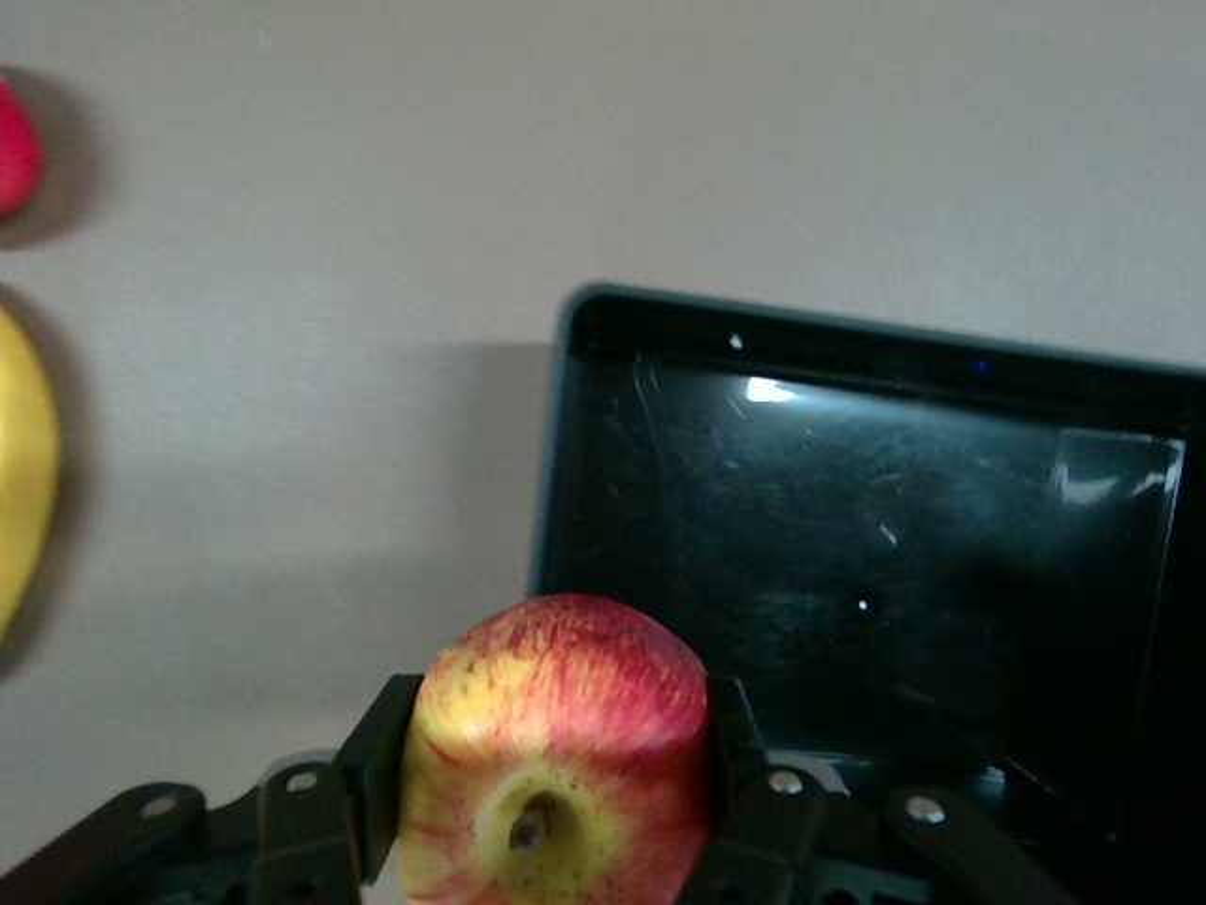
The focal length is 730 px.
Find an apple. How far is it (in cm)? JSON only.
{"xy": [553, 753], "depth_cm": 13.0}
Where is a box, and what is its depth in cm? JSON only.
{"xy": [886, 549], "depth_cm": 34.7}
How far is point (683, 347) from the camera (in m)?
0.322
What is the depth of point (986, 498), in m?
0.349
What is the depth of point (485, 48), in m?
0.322
